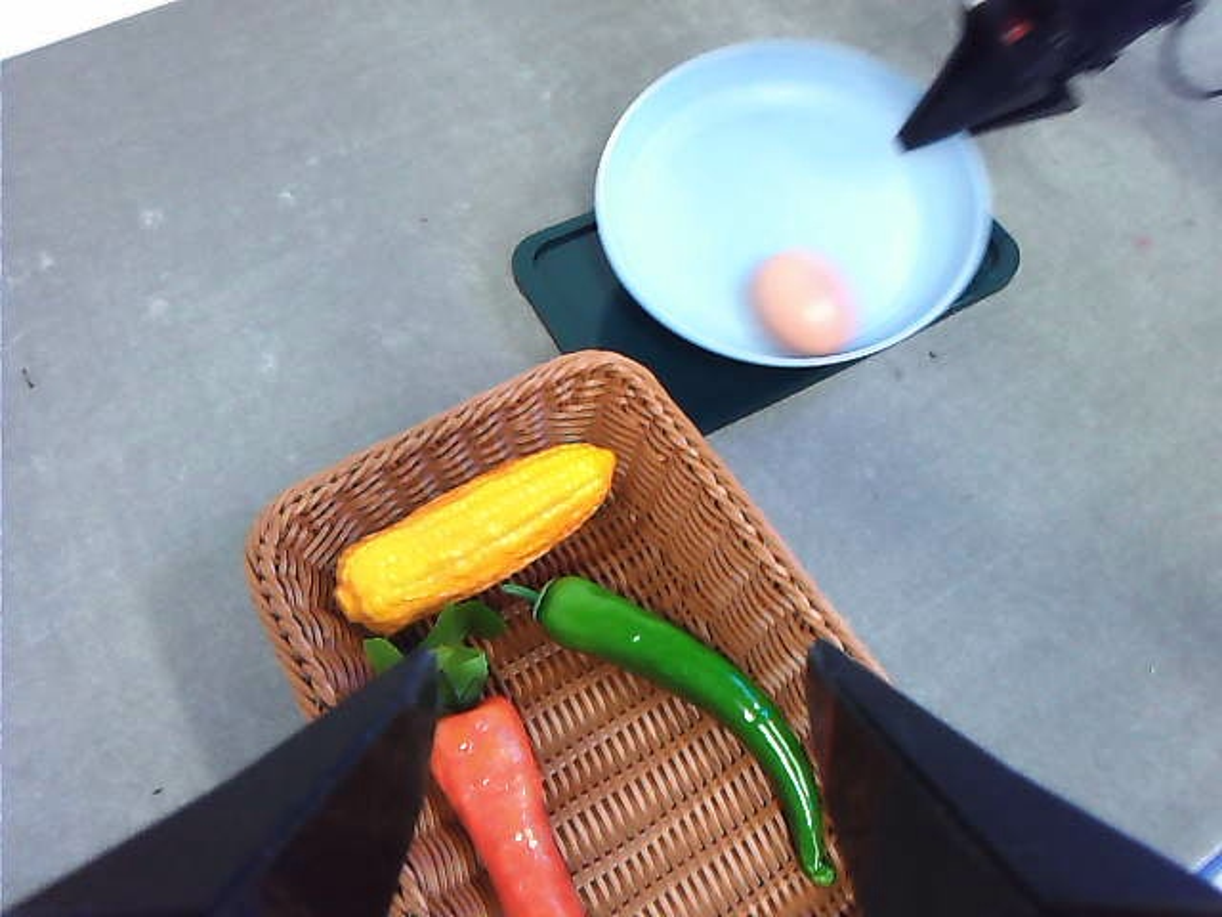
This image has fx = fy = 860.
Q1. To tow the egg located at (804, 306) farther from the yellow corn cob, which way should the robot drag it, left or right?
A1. right

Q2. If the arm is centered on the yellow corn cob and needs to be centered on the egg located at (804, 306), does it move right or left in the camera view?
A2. right

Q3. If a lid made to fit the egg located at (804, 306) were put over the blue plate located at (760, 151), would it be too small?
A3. yes

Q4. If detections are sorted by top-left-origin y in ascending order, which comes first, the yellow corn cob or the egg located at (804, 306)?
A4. the egg

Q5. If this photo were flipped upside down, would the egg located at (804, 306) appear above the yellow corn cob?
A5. no

